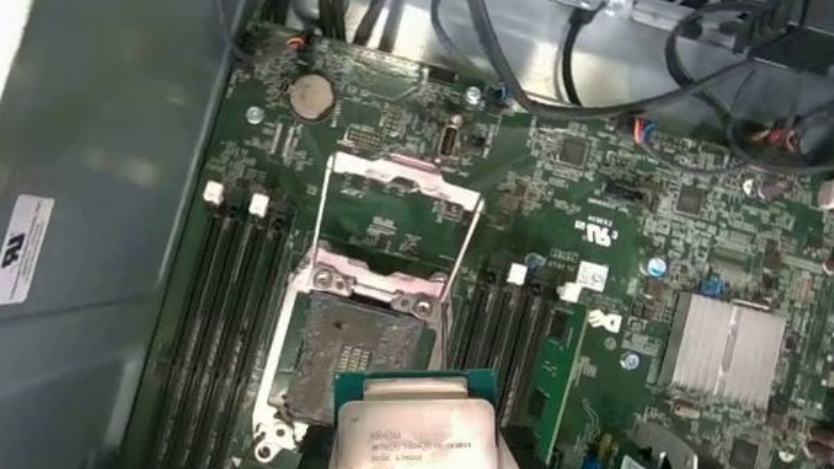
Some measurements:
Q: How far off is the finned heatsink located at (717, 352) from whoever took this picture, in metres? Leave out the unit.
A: 0.249
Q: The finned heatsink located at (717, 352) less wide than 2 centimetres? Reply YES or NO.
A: NO
